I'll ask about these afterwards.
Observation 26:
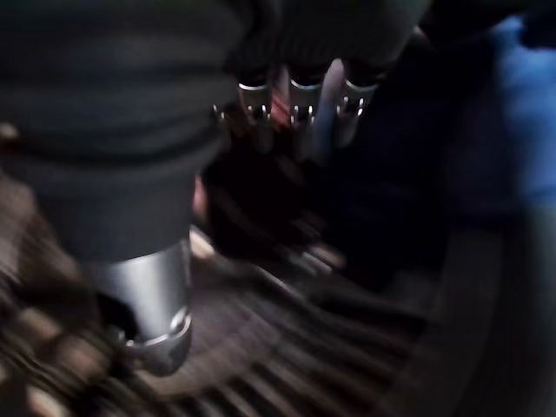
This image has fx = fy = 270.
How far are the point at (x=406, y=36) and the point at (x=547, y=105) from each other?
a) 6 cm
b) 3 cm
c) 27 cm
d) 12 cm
d
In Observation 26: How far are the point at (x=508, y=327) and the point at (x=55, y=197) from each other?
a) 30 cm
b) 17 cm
b
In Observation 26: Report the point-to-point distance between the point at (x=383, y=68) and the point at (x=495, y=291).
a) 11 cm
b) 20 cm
a
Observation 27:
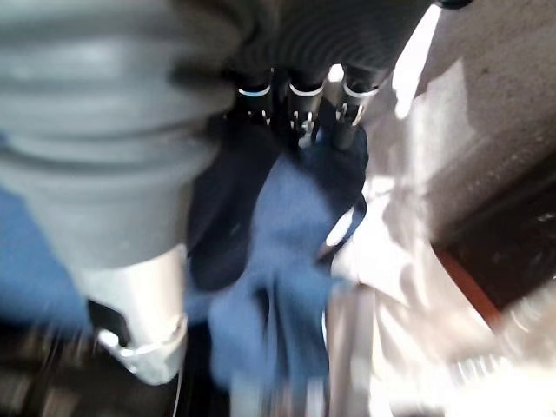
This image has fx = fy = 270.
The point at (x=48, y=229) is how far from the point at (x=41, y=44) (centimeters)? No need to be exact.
4 cm
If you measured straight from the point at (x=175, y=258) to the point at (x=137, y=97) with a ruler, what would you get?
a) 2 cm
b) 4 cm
b
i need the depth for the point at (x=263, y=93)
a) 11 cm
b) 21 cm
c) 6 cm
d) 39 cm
a
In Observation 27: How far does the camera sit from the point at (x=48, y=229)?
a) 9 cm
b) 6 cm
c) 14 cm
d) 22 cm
b
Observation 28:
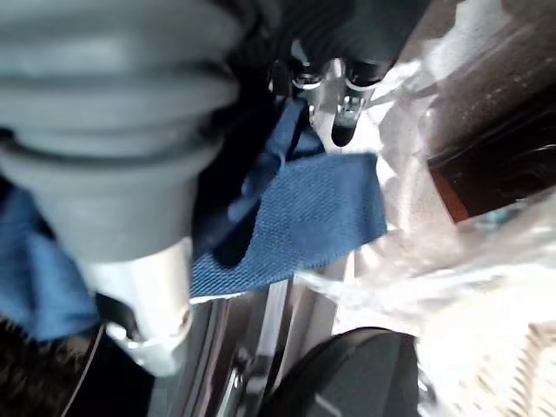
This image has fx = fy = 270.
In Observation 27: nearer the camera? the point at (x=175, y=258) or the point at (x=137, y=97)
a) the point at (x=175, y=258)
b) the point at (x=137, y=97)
b
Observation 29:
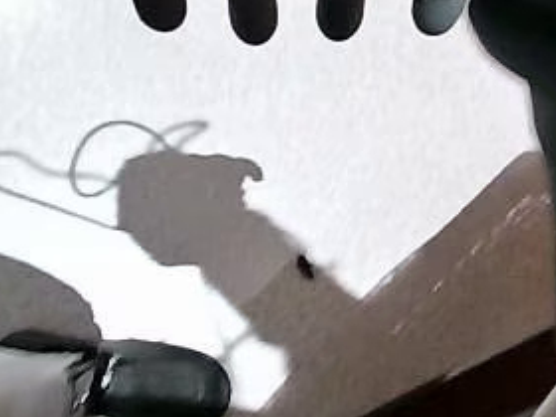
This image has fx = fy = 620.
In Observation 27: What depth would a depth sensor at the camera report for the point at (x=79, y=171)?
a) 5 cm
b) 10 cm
a
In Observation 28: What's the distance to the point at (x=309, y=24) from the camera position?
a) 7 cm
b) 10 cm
a
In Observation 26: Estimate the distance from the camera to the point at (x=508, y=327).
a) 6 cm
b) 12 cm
b
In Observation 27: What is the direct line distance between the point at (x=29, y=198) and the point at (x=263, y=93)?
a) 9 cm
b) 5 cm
a
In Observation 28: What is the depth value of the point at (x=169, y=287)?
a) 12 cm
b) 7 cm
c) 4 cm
b
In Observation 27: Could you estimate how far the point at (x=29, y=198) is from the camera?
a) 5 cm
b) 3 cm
a
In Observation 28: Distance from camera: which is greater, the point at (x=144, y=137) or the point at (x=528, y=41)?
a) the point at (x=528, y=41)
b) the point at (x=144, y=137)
a
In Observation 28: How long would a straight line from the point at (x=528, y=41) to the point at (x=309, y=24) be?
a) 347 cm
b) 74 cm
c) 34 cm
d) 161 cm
c
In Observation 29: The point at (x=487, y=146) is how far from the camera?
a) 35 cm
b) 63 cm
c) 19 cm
b
